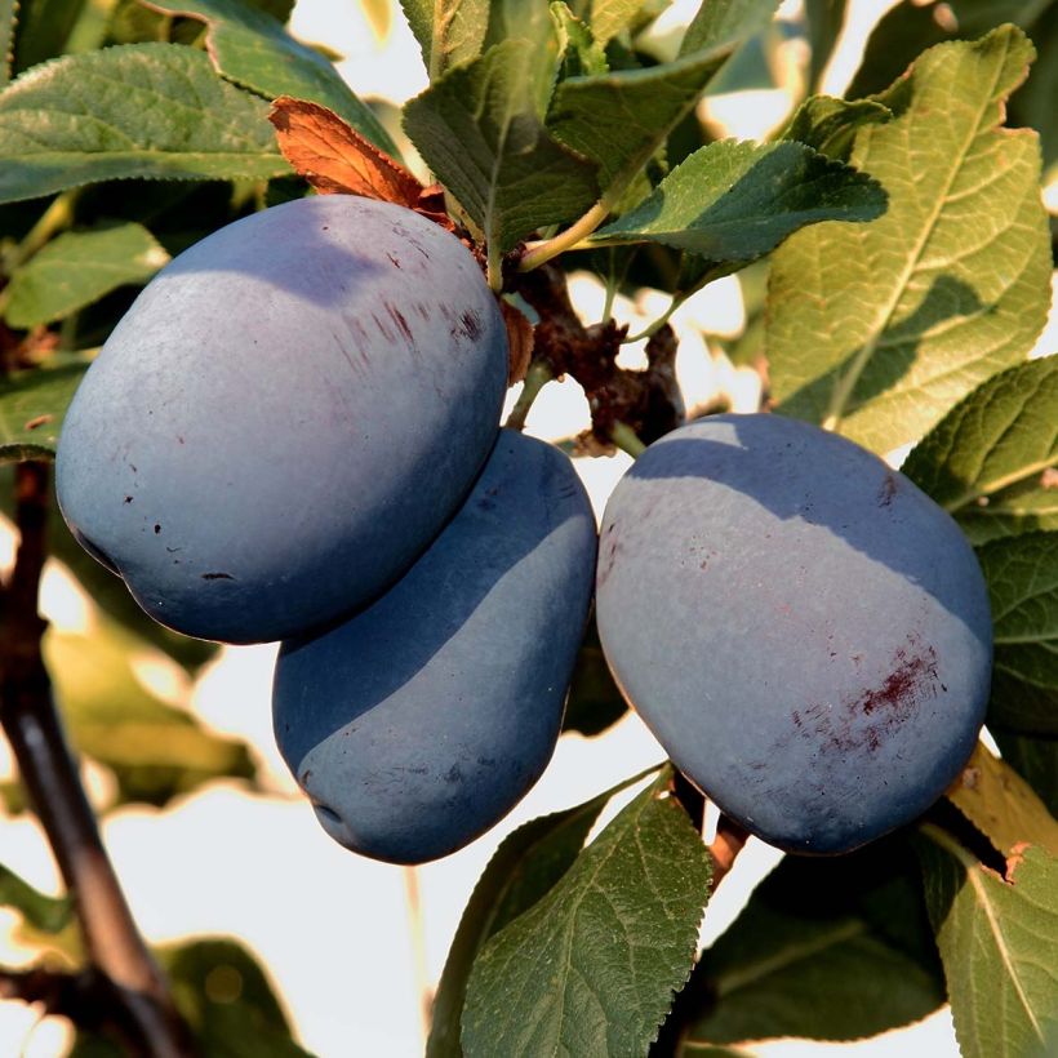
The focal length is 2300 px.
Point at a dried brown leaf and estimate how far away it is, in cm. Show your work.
Location: (338, 155)
Edge pixels: (269, 112), (425, 210)
Size in pixels = √((425 - 269)² + (210 - 112)²) = 184 px
Physical size ≈ 2.0 cm
Distance from the camera = focal length · physical size / size in pixels = 2300 · 2.0 / 184 = 25.0 cm
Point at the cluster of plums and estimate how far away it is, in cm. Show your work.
Location: (489, 550)
Edge pixels: (83, 382), (973, 737)
Size in pixels = √((973 - 83)² + (737 - 382)²) = 958 px
Physical size ≈ 9.5 cm
Distance from the camera = focal length · physical size / size in pixels = 2300 · 9.5 / 958 = 22.8 cm
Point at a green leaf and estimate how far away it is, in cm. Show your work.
Location: (746, 201)
Edge pixels: (588, 240), (872, 181)
Size in pixels = √((872 - 588)² + (240 - 181)²) = 290 px
Physical size ≈ 2.9 cm
Distance from the camera = focal length · physical size / size in pixels = 2300 · 2.9 / 290 = 23.0 cm
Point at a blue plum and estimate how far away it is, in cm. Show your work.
Location: (285, 416)
Edge pixels: (127, 582), (459, 245)
Size in pixels = √((459 - 127)² + (582 - 245)²) = 473 px
Physical size ≈ 4.5 cm
Distance from the camera = focal length · physical size / size in pixels = 2300 · 4.5 / 473 = 21.9 cm
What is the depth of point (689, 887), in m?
0.25
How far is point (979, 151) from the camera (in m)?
0.27
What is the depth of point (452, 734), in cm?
23.3
